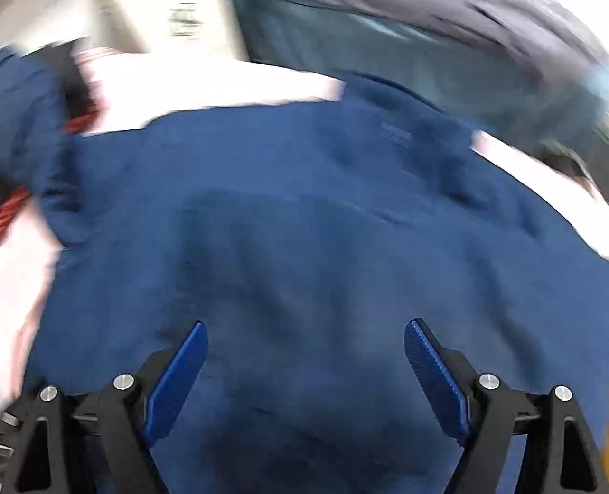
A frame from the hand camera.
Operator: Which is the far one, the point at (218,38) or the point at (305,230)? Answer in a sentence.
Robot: I'd go with the point at (218,38).
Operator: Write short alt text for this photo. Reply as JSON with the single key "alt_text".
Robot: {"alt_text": "Navy blue fabric spread out beneath two gripper fingers with blue pads"}
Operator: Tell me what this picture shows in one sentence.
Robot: A gripper's two fingers are held open over a dark blue cloth item lying on a pale pinkish surface, with blurry grey and teal material behind it.
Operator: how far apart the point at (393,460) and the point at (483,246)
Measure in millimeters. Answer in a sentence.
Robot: It's about 173mm.
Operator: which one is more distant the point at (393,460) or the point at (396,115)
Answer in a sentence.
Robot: The farther one is the point at (396,115).
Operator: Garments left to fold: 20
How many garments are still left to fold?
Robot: There are 20 garments left to fold.
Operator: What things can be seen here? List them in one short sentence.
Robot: There is a large piece of navy fabric, a pale pink surface, some grey and dark teal material, and two black gripper fingers with blue pads.
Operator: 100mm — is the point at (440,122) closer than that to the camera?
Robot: No
